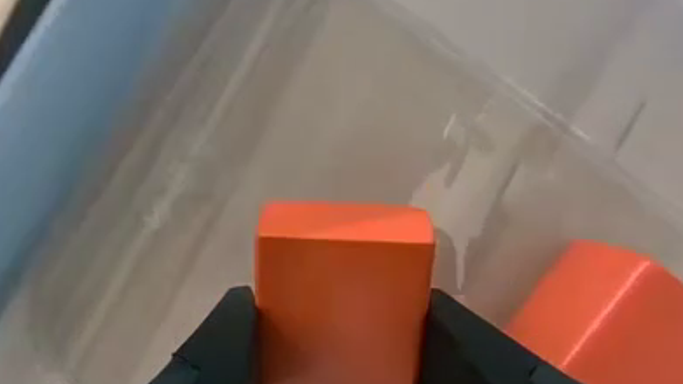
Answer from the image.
quick q: the spot at pixel [105, 227] under 4 in from the cam?
No.
quick q: the red-orange block at [338, 332] under 8 in from the cam?
Yes.
quick q: the spot at pixel [519, 150] under 3.2 in from the cam?
No.
quick q: the spot at pixel [392, 278] under 6 in from the cam?
Yes.
quick q: the spot at pixel [371, 266] under 6 in from the cam?
Yes.
quick q: the spot at pixel [338, 246] under 2 in from the cam?
No.
